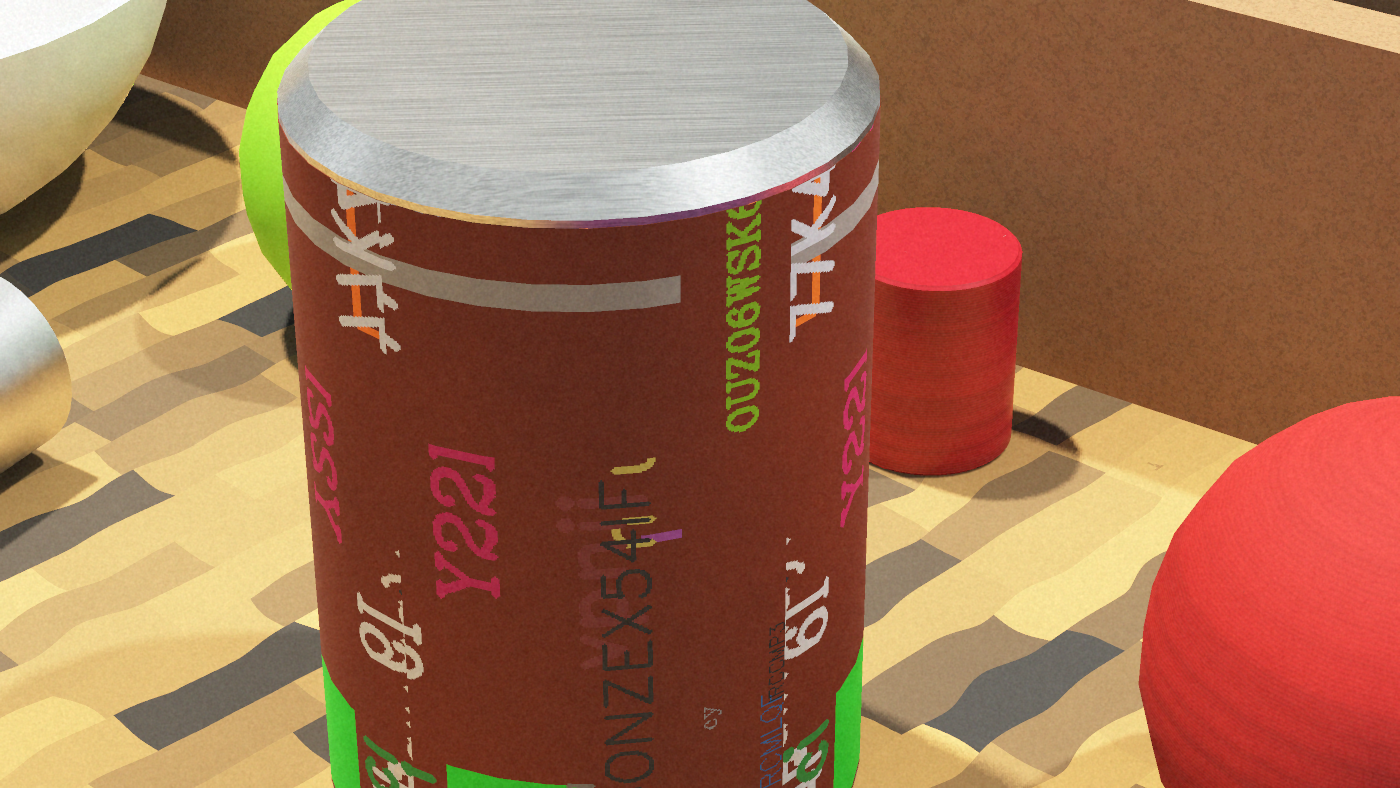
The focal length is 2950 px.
### Distance of the spot at pixel 1298,383 from the lens in metres? Reply in plain English.
From where the picture was taken, the spot at pixel 1298,383 is about 0.482 metres away.

### What distance is the cylinder seen at 943,340 from the camera at in metres? Reply in plain English.
The cylinder seen at 943,340 has a depth from the camera of 0.471 metres.

### dist the cylinder seen at 943,340 to the spot at pixel 1021,87 in metres? Reply in plain English.
Measured in 3D, the distance from the cylinder seen at 943,340 to the spot at pixel 1021,87 is 0.049 metres.

### Tell me: the spot at pixel 361,715 or the spot at pixel 1021,87, which is nearer the camera? Reply in plain English.
In this photo, of the spot at pixel 361,715 and the spot at pixel 1021,87, the one closer to the camera is the spot at pixel 361,715.

### What is the depth value of the spot at pixel 1204,19 in metres? Reply in plain English.
By my estimate, the spot at pixel 1204,19 is 0.464 metres from the camera.

### Is it the spot at pixel 442,441 or the spot at pixel 1057,54 that's closer to the camera? Reply in plain English.
In this photo, of the spot at pixel 442,441 and the spot at pixel 1057,54, the one closer to the camera is the spot at pixel 442,441.

